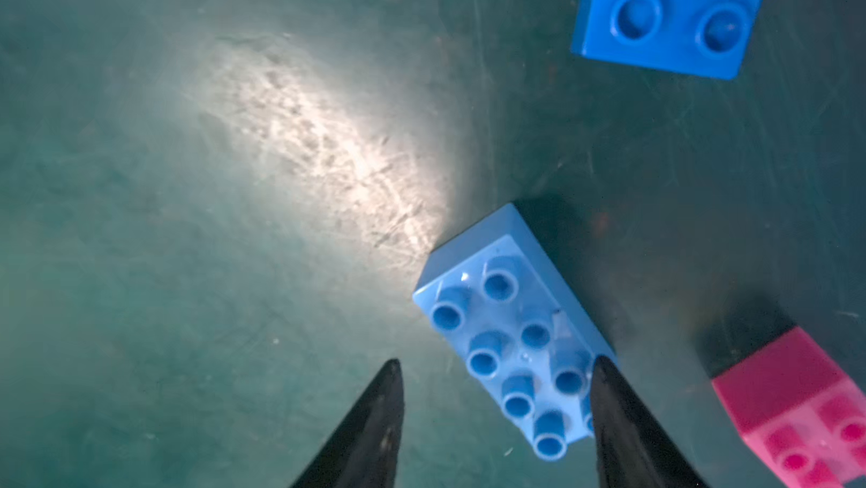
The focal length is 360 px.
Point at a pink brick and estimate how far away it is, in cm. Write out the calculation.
Position in the image: (808, 421)
Edge pixels: (765, 463), (857, 387)
Size in pixels = √((857 - 765)² + (463 - 387)²) = 119 px
Actual size ≈ 3.1 cm
Depth = focal length · actual size / size in pixels = 360 · 3.1 / 119 = 9.4 cm
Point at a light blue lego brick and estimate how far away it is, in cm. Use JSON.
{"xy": [494, 296], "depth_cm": 9.0}
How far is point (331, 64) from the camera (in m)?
0.097
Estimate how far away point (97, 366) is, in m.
0.138
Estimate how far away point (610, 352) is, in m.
0.112
